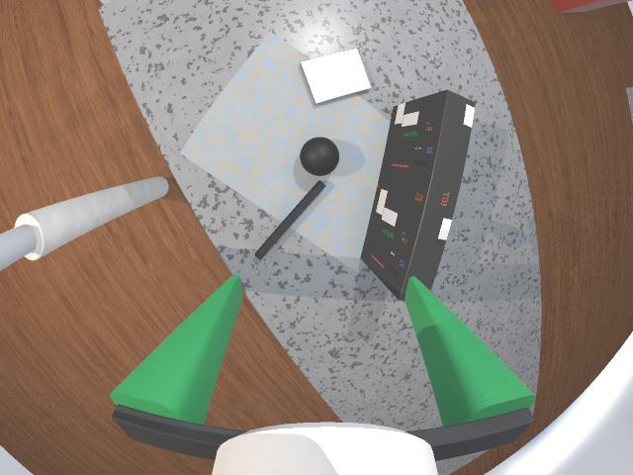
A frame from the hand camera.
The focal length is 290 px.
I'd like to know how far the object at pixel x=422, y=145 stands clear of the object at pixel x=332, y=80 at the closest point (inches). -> 2
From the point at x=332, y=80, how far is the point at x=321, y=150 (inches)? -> 5
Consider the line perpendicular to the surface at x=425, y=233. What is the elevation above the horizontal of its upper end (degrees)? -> 90
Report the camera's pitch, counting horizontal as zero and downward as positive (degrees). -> 71
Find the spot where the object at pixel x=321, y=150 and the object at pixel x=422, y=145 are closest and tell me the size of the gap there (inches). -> 3
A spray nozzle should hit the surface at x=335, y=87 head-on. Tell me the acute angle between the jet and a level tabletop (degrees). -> 90
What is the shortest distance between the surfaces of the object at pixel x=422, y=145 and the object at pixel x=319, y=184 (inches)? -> 3
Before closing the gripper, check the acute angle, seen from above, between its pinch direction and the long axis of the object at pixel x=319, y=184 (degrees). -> 48
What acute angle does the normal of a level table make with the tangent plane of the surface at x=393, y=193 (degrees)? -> 0
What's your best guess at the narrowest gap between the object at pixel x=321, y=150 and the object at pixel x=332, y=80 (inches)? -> 2
